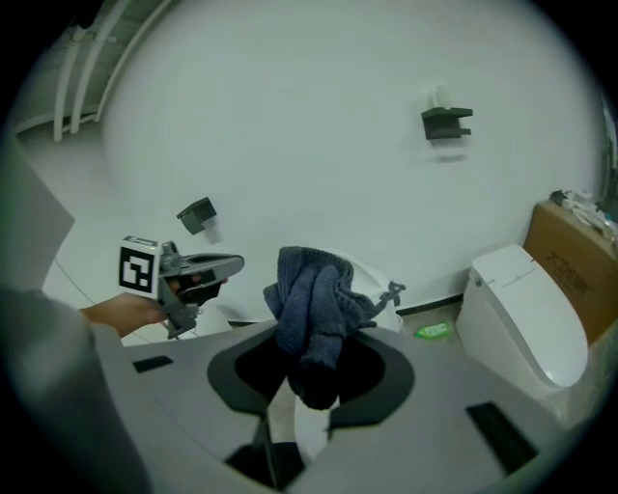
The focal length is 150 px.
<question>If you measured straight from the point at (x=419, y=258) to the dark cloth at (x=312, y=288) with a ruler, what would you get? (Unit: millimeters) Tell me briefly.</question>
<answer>The point at (x=419, y=258) and the dark cloth at (x=312, y=288) sit about 761 millimeters from each other.</answer>
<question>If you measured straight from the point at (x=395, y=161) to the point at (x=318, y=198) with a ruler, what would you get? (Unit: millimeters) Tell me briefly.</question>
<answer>The point at (x=395, y=161) and the point at (x=318, y=198) sit about 325 millimeters from each other.</answer>
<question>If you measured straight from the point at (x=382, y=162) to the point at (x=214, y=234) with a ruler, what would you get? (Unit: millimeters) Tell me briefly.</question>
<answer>The point at (x=382, y=162) and the point at (x=214, y=234) sit about 880 millimeters from each other.</answer>
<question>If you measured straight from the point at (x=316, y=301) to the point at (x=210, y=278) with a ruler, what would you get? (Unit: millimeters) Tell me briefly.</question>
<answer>The point at (x=316, y=301) and the point at (x=210, y=278) sit about 184 millimeters from each other.</answer>
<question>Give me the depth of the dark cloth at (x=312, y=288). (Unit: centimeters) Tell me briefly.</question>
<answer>In this image, the depth of the dark cloth at (x=312, y=288) is roughly 9.0 centimeters.</answer>
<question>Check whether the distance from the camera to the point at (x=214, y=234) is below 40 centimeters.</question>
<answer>no</answer>
